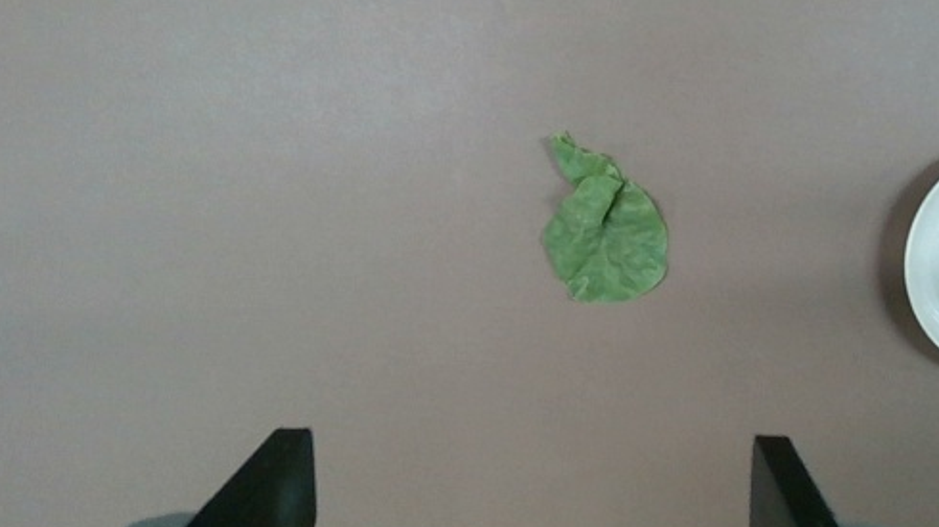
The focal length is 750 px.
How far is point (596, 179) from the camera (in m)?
0.611
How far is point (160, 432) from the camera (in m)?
0.660
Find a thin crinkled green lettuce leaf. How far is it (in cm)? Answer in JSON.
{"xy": [606, 236], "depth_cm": 62.4}
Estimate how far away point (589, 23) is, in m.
0.613
